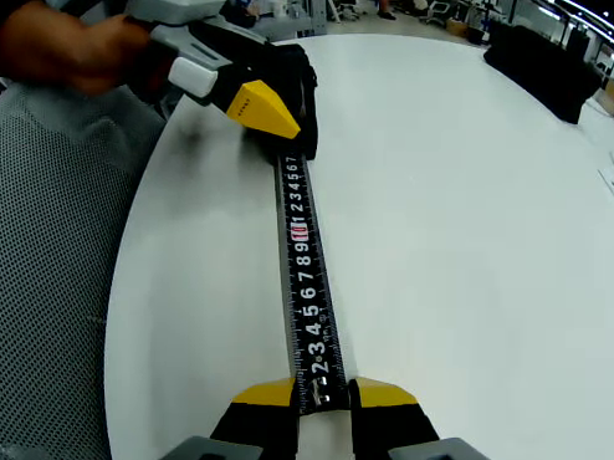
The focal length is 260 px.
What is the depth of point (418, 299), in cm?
14.5
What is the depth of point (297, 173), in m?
0.18
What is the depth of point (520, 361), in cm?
11.9
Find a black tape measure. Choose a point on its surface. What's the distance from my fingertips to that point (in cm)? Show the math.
Where the fingertips would meet: pixel (325, 376), depth ≈ 12.5 cm
Black tape measure: pixel (316, 359), depth ≈ 11.8 cm
Ahead = object depth − fingertip depth = 11.8 − 12.5 = -0.7 cm
Right of the fingertips ≈ -0.4 cm
Down from the fingertips ≈ -1.2 cm
Distance = √(ahead² + right² + down²) = √((-0.7)² + (-0.4)² + (-1.2)²) = 1.4 cm
